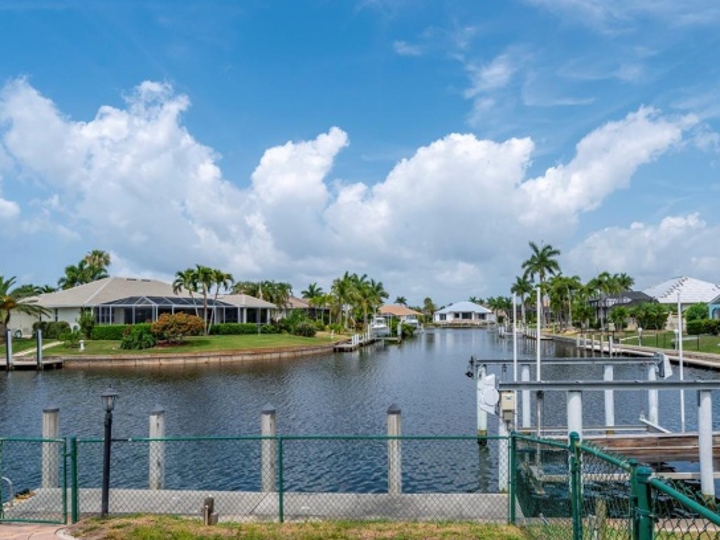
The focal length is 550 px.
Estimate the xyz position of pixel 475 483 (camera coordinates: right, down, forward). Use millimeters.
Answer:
(2819, 5205, 12681)

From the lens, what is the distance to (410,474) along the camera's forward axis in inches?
526

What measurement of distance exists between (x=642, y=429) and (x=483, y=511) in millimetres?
8032

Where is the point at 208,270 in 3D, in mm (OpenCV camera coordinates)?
(-16970, 329, 64477)

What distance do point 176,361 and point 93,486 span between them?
31445 mm

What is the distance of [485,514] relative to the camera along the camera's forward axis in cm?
835

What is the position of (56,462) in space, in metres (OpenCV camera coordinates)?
(-6.00, 3.88, 11.33)

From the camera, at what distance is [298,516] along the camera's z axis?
28.6 ft

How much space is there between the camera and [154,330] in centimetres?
4954

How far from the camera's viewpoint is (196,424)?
2023 cm

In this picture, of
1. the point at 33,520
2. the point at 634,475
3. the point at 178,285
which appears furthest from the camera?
the point at 178,285

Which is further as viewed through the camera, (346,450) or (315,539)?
(346,450)

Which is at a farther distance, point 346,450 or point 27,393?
point 27,393

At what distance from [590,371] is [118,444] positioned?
25870 millimetres

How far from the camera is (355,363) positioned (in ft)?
144

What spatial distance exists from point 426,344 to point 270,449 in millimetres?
59523

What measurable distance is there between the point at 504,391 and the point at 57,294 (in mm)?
67648

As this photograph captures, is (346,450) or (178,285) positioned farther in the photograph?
(178,285)

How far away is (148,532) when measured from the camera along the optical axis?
7.07 meters

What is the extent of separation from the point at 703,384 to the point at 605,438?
2233 millimetres

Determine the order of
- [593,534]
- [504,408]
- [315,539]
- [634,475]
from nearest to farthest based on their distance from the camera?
[634,475]
[593,534]
[315,539]
[504,408]

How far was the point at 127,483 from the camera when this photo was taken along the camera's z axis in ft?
42.7

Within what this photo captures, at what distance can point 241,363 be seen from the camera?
43.2m
